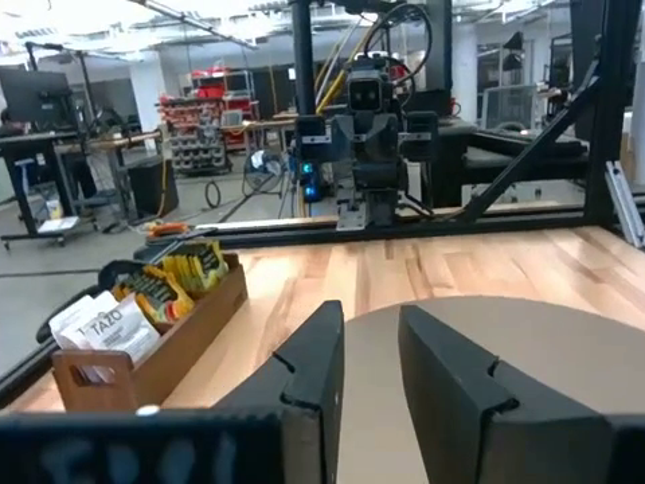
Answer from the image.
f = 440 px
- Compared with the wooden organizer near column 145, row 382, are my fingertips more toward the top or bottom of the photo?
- top
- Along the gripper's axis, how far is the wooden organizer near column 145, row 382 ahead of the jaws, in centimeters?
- 22.0 centimeters
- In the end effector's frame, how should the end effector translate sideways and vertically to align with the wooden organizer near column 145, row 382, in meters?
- left by 0.178 meters, down by 0.188 meters
